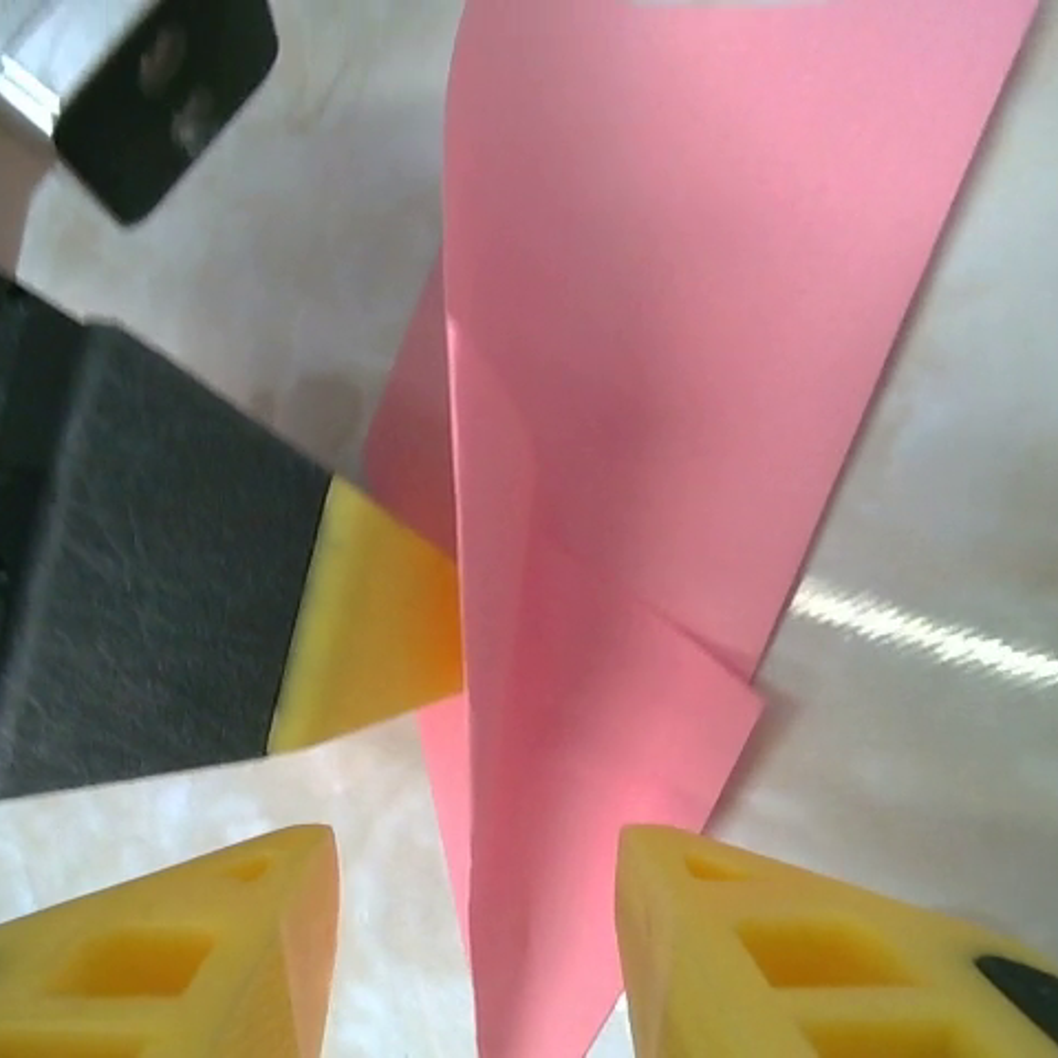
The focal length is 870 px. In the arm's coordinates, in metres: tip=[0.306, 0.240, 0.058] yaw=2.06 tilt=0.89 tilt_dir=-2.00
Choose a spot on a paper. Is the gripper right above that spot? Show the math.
Paper: at (697, 199)
Where the gripper would land: (670, 824)
Offset right in the picture ~ 0.013 m
Offset up in the picture ~ 0.099 m
Picture right, in the arm's axes = (cos(yaw), sin(yaw)) = (cos(2.06), sin(2.06)) = (-0.470, 0.883)
Picture up, in the arm's axes = (-sin(yaw), cos(yaw)) = (-0.883, -0.470)
Move = offset right * picture right + offset up * picture up = 0.013 * (-0.470, 0.883) + 0.099 * (-0.883, -0.470) = (-0.094, -0.035) m
New position = tip + move = (0.306, 0.240) + (-0.094, -0.035) = (0.212, 0.205) m
Length of the move = sqrt((-0.094)**2 + (-0.035)**2) = 0.100 m
Lined up (within 0.02 m)? 0.100 >= 0.02, so no
